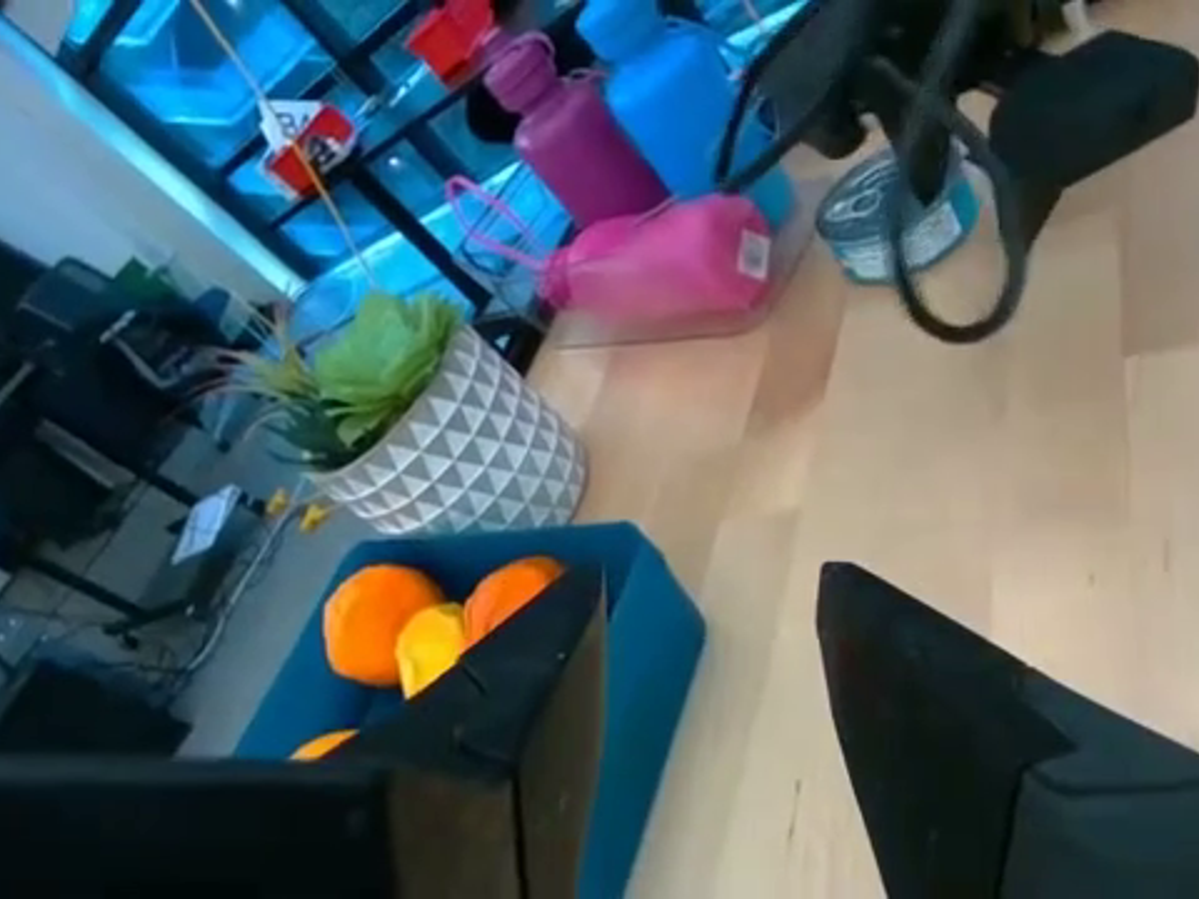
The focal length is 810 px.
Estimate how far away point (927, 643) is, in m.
0.079
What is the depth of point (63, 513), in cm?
327.1
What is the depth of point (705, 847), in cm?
31.5
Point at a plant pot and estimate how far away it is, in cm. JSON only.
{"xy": [478, 463], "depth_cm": 45.5}
